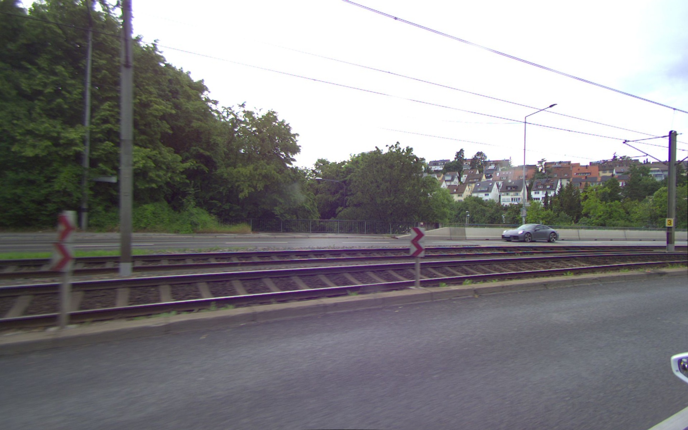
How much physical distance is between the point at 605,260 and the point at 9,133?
26.5 meters

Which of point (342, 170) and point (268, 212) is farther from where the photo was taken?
point (342, 170)

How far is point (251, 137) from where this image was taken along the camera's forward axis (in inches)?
998

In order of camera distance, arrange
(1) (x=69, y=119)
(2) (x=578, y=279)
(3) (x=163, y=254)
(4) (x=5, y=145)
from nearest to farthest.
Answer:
(2) (x=578, y=279) → (3) (x=163, y=254) → (4) (x=5, y=145) → (1) (x=69, y=119)

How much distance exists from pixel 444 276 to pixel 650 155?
17330 mm

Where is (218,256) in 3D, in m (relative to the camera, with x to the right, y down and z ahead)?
(-4.00, 1.16, 10.99)

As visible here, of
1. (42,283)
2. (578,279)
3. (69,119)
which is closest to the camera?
(42,283)

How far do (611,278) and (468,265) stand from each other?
11.0ft

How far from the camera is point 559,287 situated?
7290 millimetres

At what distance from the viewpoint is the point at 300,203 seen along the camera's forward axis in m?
28.1

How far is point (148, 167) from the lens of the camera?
21.1 meters

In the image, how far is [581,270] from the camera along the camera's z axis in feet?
29.1

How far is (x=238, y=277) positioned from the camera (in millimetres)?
7336

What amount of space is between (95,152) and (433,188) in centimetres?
2453

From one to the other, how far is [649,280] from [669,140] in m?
13.9

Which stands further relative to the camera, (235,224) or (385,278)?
(235,224)

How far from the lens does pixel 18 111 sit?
1752cm

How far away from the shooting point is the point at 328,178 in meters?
40.8

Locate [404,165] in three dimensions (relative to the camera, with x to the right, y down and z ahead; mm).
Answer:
(4924, -4283, 30324)

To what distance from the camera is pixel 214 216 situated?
77.0 feet

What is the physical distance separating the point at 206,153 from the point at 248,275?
65.5 feet

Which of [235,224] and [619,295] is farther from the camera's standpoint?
[235,224]

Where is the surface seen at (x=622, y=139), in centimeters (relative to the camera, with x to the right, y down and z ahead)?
(1524, -416, 1948)
